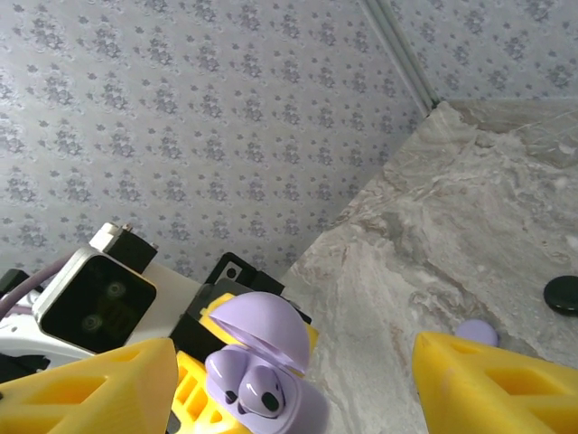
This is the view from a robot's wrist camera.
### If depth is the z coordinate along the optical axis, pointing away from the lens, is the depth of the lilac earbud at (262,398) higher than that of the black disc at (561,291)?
No.

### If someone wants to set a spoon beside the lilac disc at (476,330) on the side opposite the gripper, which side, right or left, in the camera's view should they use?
Right.

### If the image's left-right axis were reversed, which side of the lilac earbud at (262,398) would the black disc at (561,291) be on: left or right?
Left.

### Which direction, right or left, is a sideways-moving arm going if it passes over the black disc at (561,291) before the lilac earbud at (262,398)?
Left.

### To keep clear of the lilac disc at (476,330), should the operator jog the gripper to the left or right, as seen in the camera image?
Left.

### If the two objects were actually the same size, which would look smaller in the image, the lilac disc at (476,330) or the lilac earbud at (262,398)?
The lilac disc.

